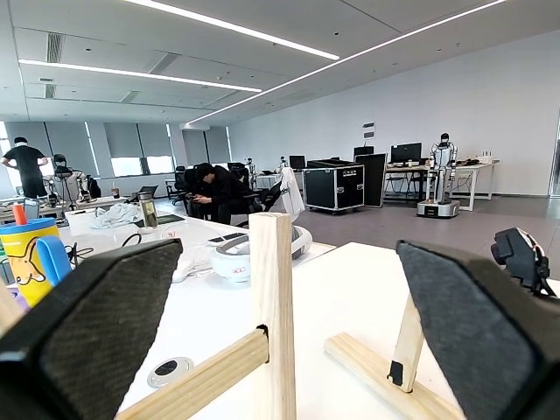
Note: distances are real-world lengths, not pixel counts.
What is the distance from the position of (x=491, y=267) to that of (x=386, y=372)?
1.024 ft

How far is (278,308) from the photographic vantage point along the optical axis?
8.15 inches

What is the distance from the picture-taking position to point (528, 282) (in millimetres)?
221

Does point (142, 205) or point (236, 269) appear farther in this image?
point (142, 205)

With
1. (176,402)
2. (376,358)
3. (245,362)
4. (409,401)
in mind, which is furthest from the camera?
(376,358)

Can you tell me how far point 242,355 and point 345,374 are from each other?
0.662ft

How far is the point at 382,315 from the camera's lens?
0.458 m

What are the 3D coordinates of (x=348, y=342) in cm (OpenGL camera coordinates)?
(8.9, -16.1, -37.6)

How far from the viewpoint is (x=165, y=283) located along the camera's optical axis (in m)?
0.083

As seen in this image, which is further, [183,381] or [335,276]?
[335,276]

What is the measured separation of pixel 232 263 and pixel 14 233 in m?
0.391

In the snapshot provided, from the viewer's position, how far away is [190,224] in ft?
4.515

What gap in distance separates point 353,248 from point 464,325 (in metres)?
0.753

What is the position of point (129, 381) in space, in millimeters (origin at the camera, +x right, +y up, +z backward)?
(-40, -39, -67)

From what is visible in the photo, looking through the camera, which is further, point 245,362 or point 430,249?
point 245,362

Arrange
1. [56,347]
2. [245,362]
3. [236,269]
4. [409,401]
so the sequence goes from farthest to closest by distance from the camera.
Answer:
[236,269], [409,401], [245,362], [56,347]

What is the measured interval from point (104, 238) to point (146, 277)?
1.423m

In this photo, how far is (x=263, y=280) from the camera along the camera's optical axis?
0.215m

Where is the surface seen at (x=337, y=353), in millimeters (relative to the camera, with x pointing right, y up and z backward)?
(70, -171, -363)

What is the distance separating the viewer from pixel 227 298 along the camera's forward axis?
0.567 m

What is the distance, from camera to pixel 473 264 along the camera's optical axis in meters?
0.062

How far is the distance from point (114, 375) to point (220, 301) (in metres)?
0.521

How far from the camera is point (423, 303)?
0.076 metres
